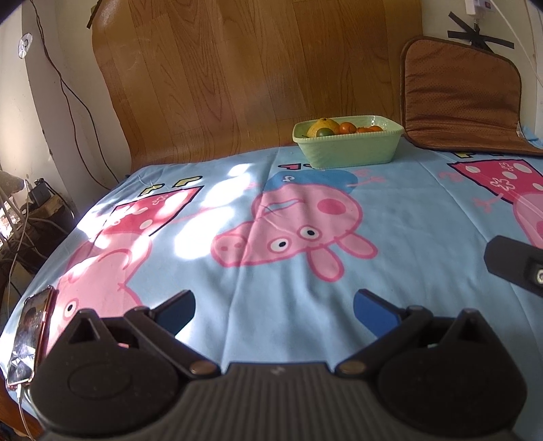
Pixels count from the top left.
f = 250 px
[INFO] the wood-pattern sheet at [258, 75] depth value: 457 mm
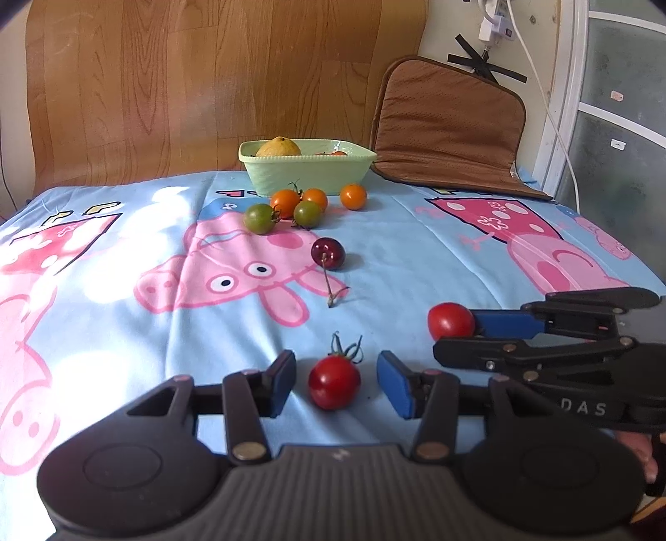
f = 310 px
[INFO] the stemmed red tomato at [334, 382] depth value: 138 mm
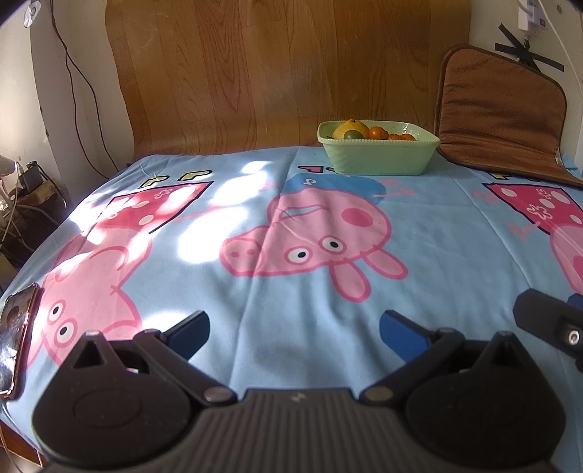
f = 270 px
[INFO] the wooden board at [284, 73] depth value: 443 mm
